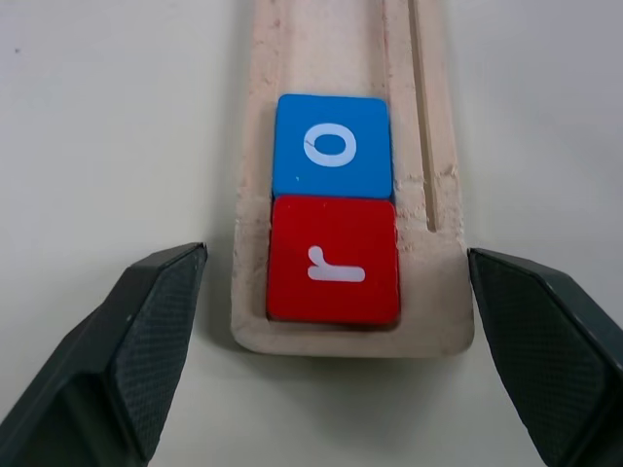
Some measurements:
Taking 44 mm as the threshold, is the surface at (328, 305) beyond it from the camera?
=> yes
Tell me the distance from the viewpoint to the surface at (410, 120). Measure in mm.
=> around 110 mm
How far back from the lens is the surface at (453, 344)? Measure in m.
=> around 0.090 m
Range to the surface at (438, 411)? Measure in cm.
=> around 9.5 cm
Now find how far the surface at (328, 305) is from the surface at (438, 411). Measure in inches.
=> around 1.6 in
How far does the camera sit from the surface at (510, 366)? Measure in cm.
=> around 8.0 cm
